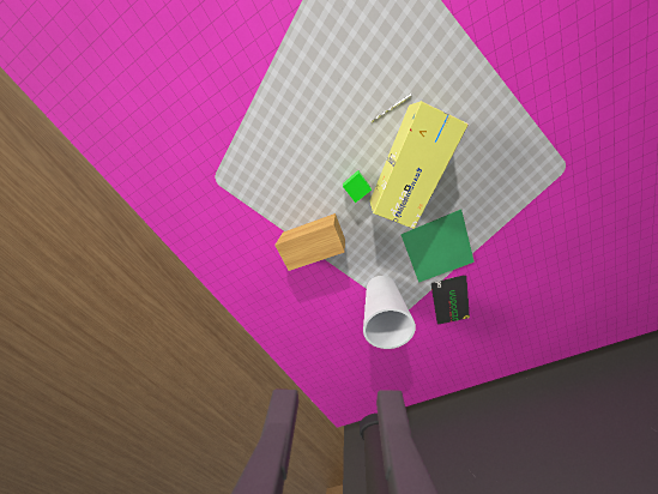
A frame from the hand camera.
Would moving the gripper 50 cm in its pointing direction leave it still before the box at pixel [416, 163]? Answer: No.
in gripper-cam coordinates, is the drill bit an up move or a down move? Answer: Up.
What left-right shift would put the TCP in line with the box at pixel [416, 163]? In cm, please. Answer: 7.8 cm to the right.
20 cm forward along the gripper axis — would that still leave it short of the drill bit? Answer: Yes.
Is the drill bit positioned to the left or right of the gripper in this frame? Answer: Right.
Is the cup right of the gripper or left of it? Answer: Right.
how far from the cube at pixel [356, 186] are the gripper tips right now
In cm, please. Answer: 26.8 cm.
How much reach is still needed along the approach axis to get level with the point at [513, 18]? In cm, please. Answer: 28.7 cm.
